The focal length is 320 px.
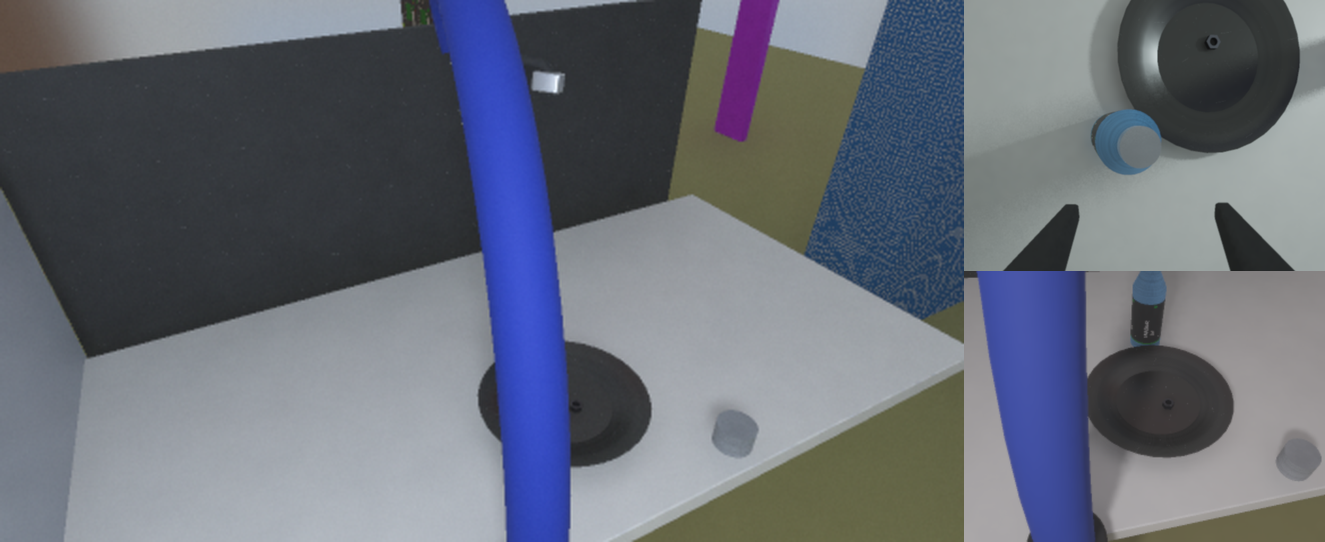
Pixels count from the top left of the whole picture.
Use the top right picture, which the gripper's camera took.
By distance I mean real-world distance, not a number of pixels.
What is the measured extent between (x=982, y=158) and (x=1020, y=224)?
0.087m

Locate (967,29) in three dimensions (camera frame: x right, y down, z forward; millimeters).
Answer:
(-192, -115, 346)

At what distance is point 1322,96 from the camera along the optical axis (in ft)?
1.448

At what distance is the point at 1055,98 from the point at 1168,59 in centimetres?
14.4

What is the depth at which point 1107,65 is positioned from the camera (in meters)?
0.378

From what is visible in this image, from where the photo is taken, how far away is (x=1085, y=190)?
38.0 centimetres

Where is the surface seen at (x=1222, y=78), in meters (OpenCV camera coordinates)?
(0.099, -0.073, 0.405)

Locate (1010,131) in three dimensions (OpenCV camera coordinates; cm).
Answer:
(-15.2, -0.5, 35.9)

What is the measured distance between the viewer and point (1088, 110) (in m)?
0.376

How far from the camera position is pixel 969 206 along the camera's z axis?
1.163 ft

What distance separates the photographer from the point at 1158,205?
400mm

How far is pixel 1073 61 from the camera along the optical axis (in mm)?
370

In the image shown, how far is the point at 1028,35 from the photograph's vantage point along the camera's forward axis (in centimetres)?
35.9

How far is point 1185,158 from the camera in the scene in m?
0.404

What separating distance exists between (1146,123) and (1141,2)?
0.181 meters

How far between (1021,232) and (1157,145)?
23.2 centimetres
